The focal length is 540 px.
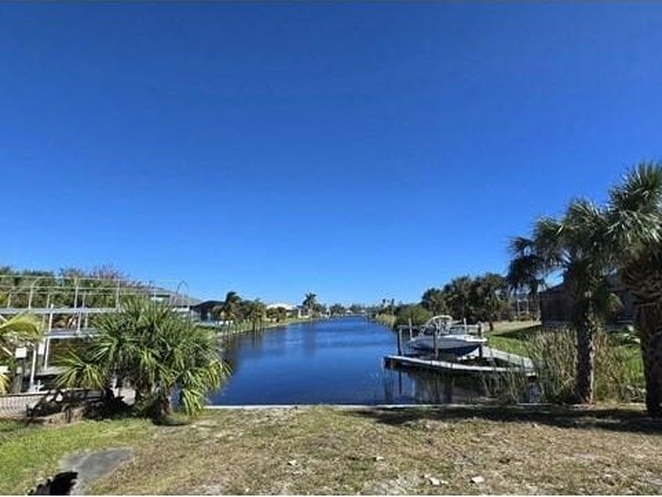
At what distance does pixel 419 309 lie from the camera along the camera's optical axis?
74.4m

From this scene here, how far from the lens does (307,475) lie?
235 inches

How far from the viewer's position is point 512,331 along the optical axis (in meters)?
43.6

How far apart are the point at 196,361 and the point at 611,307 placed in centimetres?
867

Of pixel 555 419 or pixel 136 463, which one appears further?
pixel 555 419

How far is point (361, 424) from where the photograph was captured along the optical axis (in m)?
8.84

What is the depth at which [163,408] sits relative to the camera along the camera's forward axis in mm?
9889

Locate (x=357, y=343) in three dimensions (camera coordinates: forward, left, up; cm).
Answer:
(5525, -272, -977)

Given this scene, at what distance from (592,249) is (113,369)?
28.4 feet

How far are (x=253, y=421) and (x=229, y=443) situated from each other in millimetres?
1680

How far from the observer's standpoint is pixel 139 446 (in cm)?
768

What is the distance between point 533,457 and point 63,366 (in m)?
8.03

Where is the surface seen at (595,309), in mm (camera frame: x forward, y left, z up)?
(11069, -5552, -1273)

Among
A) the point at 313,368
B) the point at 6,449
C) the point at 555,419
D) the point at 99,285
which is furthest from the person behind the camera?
the point at 313,368

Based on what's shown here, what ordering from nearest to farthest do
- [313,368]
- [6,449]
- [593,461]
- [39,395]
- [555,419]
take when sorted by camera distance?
[593,461], [6,449], [555,419], [39,395], [313,368]

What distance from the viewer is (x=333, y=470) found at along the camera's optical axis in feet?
20.2

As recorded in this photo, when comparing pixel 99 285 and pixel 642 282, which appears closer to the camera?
pixel 642 282

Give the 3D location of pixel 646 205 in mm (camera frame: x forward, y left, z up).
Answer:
(9133, -5485, 741)

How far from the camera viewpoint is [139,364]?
374 inches

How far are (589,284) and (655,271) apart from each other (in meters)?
1.31

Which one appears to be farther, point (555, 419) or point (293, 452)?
point (555, 419)

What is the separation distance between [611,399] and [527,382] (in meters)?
2.05

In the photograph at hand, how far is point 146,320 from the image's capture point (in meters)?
10.0
